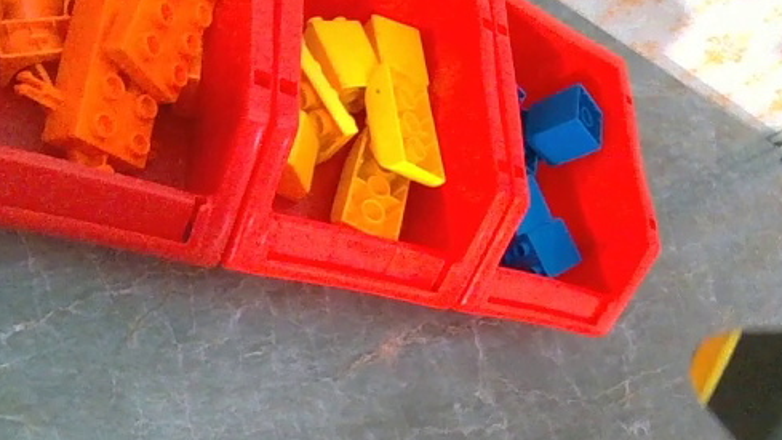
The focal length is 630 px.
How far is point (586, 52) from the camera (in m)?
0.396
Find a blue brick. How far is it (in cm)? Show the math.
Pixel: (562, 122)
Edge pixels: (550, 96), (578, 157)
Span in the image = sqrt((578 - 550)^2 + (157 - 96)^2) = 67 px
Real span ≈ 4.3 cm
Distance from the camera = focal length * real span / span in the image = 630 * 4.3 / 67 = 40.4 cm
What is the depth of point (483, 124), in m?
0.316
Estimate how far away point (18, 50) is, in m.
0.238
